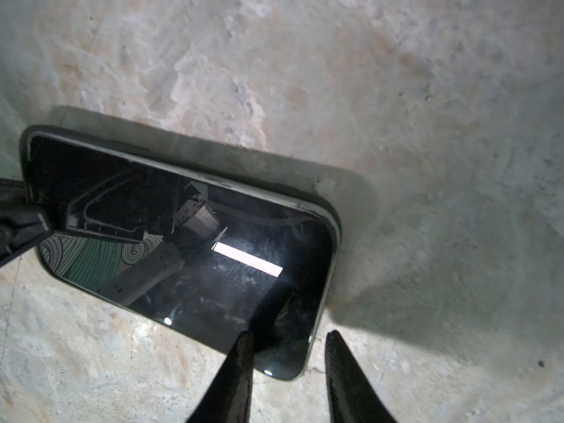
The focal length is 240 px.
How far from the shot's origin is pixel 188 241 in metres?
0.105

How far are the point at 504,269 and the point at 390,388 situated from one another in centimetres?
6.7

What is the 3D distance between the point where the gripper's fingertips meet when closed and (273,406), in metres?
0.058

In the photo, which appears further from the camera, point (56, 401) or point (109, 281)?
point (56, 401)

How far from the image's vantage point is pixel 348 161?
0.086m

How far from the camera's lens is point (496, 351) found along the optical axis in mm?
89

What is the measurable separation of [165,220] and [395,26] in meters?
0.109

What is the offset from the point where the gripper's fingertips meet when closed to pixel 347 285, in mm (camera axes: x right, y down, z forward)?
(26, -20, 4)

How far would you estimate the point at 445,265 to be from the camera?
0.086 meters

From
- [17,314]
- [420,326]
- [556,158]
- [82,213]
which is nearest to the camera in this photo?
[556,158]

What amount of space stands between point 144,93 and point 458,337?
0.157m

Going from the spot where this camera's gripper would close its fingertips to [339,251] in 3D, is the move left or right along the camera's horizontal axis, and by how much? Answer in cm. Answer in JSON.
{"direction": "right", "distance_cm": 2.2}

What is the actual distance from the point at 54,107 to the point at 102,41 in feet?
0.139

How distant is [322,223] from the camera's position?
8.7cm

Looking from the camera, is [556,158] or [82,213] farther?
[82,213]

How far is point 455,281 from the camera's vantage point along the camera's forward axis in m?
0.087

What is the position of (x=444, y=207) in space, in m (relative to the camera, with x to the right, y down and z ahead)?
(0.057, -0.001, 0.082)

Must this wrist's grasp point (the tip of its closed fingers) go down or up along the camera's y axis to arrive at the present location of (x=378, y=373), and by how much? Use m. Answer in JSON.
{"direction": "down", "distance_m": 0.018}

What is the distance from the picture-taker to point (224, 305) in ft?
0.358

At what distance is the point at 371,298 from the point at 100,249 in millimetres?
129

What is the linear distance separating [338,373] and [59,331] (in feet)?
0.618

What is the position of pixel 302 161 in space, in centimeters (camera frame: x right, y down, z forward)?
(0.8, -1.8, 9.1)

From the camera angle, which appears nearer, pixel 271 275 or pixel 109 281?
pixel 271 275

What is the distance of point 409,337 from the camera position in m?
0.097

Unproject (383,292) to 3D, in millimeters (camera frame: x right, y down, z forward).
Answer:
(41, 30, 95)

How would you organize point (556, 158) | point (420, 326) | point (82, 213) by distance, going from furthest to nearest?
point (82, 213) → point (420, 326) → point (556, 158)

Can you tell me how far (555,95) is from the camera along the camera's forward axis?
0.217 ft
